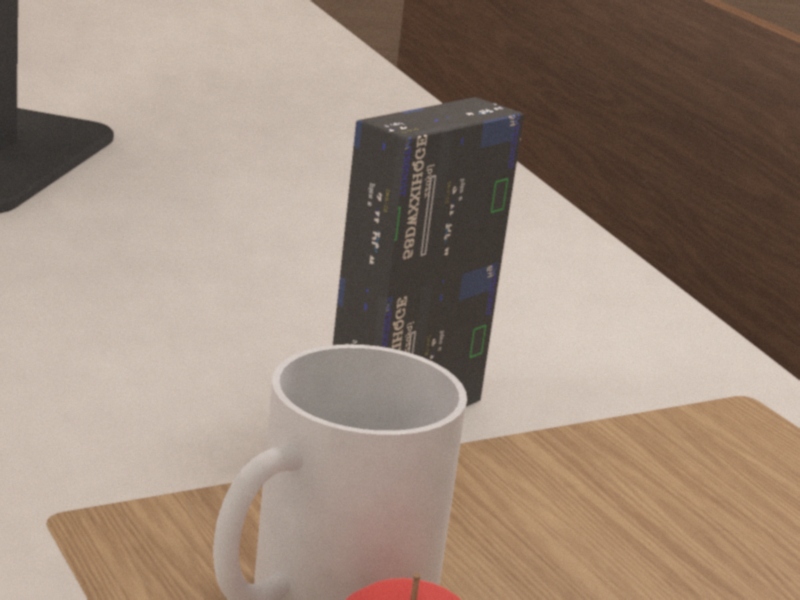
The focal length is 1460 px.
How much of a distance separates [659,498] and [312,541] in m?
0.24

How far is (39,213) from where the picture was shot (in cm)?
101.9

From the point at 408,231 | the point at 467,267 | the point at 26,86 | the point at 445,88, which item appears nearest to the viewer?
the point at 408,231

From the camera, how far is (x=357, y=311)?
2.442ft

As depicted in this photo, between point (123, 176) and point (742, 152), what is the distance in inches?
22.86

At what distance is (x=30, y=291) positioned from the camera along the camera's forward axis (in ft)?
2.94

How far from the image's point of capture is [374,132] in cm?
70.8

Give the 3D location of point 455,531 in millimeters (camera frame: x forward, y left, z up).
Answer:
(697, -27, -111)

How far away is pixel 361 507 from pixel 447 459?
0.04 metres

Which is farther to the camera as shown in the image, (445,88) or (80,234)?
(445,88)

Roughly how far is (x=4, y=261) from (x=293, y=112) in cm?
44.2

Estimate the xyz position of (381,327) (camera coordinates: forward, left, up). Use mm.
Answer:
(735, 9, -14)

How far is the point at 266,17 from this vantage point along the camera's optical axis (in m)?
1.66

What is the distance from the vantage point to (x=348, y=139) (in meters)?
1.26

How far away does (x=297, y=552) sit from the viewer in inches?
23.05

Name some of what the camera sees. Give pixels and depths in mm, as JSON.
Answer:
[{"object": "box", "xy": [428, 233], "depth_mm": 735}]

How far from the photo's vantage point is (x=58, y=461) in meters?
0.71

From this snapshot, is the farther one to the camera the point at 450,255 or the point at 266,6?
the point at 266,6
